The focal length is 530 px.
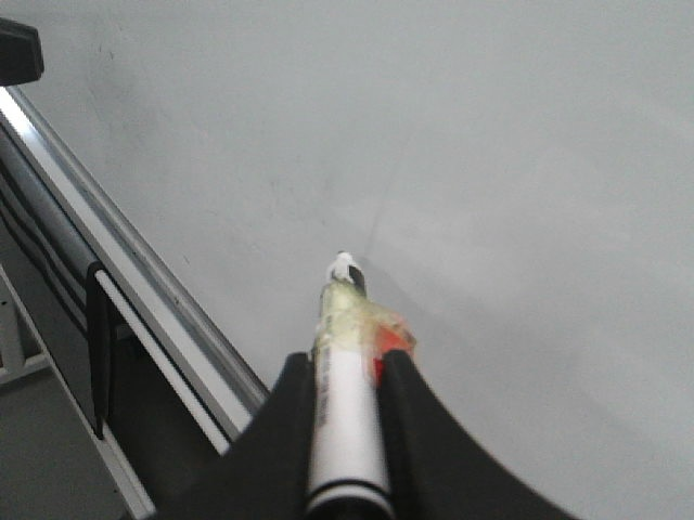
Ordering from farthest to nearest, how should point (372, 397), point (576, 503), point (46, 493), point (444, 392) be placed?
point (46, 493)
point (444, 392)
point (576, 503)
point (372, 397)

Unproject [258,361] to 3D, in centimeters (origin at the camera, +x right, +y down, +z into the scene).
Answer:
(-5.5, 6.7, 31.8)

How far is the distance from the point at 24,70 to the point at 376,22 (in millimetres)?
165

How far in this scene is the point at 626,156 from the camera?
0.14m

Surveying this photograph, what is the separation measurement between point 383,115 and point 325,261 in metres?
0.08

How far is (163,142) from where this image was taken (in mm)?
330

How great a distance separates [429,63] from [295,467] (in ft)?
0.48

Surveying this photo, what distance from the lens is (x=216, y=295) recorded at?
33.5cm

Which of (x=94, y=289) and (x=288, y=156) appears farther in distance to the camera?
(x=94, y=289)

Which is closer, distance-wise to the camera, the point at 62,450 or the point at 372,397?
the point at 372,397

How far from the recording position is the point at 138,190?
0.38m

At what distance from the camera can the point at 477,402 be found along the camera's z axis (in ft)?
0.67

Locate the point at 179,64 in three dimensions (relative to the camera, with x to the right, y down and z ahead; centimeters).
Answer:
(-9.4, -10.1, 29.3)

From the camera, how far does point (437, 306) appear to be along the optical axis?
20.5 cm

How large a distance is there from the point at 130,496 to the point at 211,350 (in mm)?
424

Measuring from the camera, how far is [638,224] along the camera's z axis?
0.478 ft

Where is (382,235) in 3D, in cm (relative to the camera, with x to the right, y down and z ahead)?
(1.3, -0.5, 21.6)

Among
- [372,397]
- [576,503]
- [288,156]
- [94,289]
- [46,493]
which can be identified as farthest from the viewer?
[46,493]

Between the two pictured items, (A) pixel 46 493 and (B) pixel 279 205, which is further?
(A) pixel 46 493

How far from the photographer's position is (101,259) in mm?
469

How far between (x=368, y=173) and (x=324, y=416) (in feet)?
0.43

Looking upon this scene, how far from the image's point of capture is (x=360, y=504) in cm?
8.2

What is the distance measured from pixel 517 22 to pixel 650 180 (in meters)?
0.06
